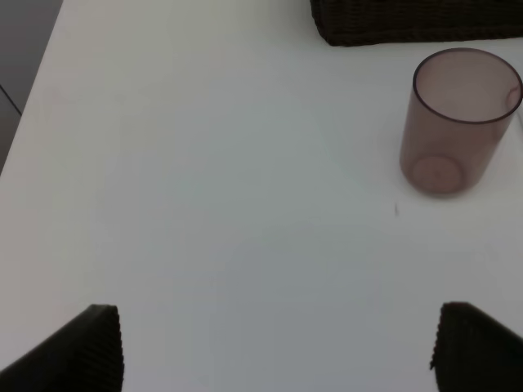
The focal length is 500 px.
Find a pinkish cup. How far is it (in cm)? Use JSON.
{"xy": [458, 122], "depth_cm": 31.5}
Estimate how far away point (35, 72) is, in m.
0.833
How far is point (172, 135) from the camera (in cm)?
44.7
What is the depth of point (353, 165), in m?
0.415
